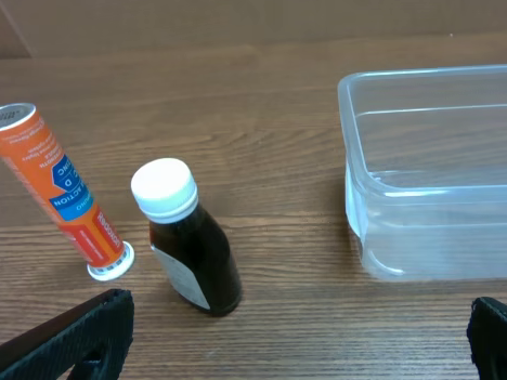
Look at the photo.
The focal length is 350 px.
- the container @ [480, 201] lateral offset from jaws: Right: 95 mm
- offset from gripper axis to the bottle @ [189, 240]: Left: 59 mm / down: 38 mm
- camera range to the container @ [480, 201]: 184 mm
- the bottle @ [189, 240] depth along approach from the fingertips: 86 mm
